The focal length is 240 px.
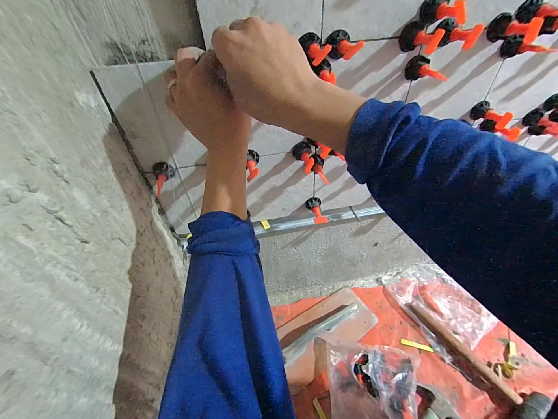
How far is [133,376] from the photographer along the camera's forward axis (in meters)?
0.27

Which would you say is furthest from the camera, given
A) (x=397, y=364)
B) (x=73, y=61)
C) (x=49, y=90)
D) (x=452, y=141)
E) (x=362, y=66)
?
(x=397, y=364)

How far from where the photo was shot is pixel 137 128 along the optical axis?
333 millimetres

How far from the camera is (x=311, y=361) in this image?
0.63 meters

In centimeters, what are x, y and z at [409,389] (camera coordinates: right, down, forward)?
(29.0, 40.1, 53.6)

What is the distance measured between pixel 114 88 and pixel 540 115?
2.351 ft

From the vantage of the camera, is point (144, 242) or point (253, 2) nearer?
point (253, 2)

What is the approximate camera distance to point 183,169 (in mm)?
402

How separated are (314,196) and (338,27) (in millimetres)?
273

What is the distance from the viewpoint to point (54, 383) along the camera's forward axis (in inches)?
6.89

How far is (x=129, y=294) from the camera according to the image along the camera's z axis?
29.2 centimetres

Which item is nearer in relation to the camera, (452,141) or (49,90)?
(452,141)

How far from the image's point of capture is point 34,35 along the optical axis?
0.21 meters

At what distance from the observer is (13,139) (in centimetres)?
17.5

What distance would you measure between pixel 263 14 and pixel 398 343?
78.8 centimetres

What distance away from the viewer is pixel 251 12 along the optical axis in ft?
0.92

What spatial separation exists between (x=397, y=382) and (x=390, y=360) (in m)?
0.06

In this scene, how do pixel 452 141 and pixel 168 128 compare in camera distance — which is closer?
pixel 452 141

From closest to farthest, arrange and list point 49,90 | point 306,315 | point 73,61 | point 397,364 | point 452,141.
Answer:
point 452,141, point 49,90, point 73,61, point 397,364, point 306,315

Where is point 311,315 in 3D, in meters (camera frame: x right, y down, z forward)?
(0.098, 0.319, 0.723)

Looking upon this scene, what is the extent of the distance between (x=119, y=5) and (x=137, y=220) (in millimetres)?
257

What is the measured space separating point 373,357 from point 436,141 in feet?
1.94

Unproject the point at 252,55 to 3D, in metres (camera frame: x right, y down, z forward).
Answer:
(-0.022, -0.128, 0.200)
